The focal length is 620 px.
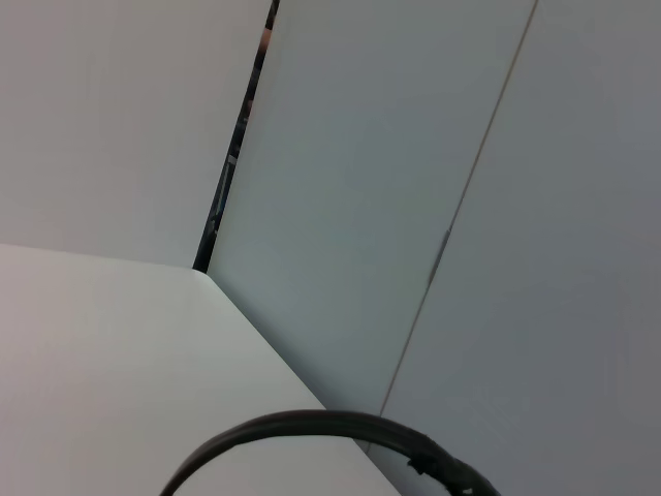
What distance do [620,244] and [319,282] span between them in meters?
0.326

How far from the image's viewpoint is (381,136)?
0.601 m

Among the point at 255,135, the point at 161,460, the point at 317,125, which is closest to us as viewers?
the point at 161,460

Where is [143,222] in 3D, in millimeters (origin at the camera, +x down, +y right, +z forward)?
(-34, -244, 789)

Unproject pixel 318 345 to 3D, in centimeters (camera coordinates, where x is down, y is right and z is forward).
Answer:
(10.0, -1.9, 64.8)

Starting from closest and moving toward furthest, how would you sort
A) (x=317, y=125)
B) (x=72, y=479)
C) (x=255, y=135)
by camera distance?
1. (x=72, y=479)
2. (x=317, y=125)
3. (x=255, y=135)

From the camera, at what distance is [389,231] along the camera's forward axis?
0.578 metres

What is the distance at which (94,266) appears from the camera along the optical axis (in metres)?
0.746

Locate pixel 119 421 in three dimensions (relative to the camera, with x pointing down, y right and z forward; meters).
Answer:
(0.128, -0.163, 0.472)

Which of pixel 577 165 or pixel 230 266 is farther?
pixel 230 266

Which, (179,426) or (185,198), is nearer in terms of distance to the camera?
(179,426)

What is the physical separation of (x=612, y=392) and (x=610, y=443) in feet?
0.104

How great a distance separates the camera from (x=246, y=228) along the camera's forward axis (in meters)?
0.796

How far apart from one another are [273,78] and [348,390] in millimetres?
398

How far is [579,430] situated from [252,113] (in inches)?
22.18

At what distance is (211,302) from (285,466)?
0.314 metres

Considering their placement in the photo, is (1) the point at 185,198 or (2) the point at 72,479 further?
(1) the point at 185,198

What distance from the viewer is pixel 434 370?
51.8cm

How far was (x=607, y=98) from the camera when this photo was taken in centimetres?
42.1

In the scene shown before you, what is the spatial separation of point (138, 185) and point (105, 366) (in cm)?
29.3

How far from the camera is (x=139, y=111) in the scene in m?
0.731

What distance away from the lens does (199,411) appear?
0.520 m

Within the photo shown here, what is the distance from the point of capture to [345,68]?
0.659 m
